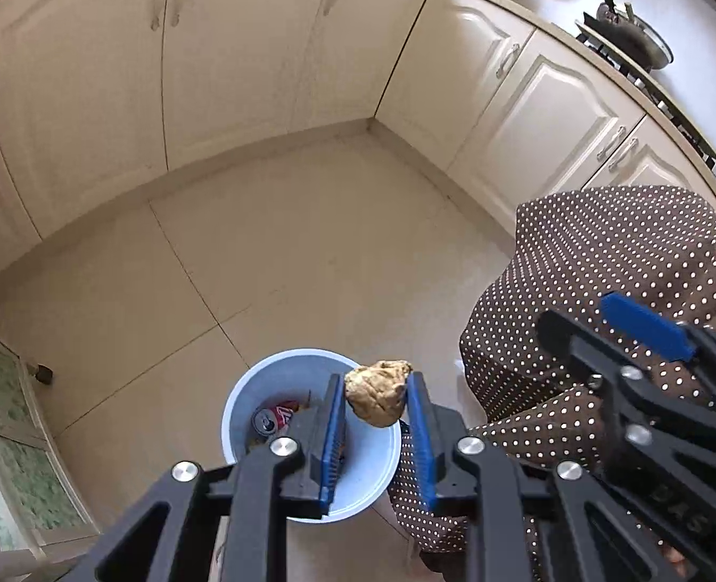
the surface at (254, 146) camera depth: 963 millimeters
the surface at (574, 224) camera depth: 346 millimeters
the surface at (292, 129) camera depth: 1015 millimeters
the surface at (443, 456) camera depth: 72 millimeters
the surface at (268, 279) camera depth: 802 millimeters
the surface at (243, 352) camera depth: 687 millimeters
